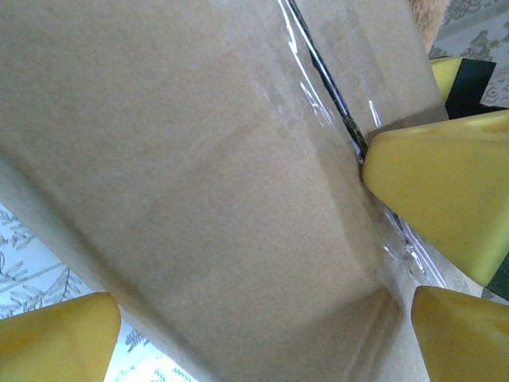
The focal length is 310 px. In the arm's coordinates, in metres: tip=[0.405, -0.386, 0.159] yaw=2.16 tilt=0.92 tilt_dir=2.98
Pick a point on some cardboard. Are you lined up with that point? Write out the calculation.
Cardboard: pixel (177, 150)
Where the gripper would land if it went straight down: (263, 305)
Offset right in the image ≈ -0.036 m
Offset up in the image ≈ 0.038 m
Image right, in the arm's axes = (cos(yaw), sin(yaw)) = (cos(2.16), sin(2.16)) = (-0.556, 0.831)
Image up, in the arm's axes = (-sin(yaw), cos(yaw)) = (-0.831, -0.556)
Move = offset right × image right + offset up × image up = -0.036 × (-0.556, 0.831) + 0.038 × (-0.831, -0.556) = (-0.012, -0.051) m
Goal = tip + move = (0.405, -0.386) + (-0.012, -0.051) = (0.393, -0.437) m
Distance to move = √((-0.012)² + (-0.051)²) = 0.052 m
Lined up (within 0.02 m)? 0.052 ≥ 0.02, so no
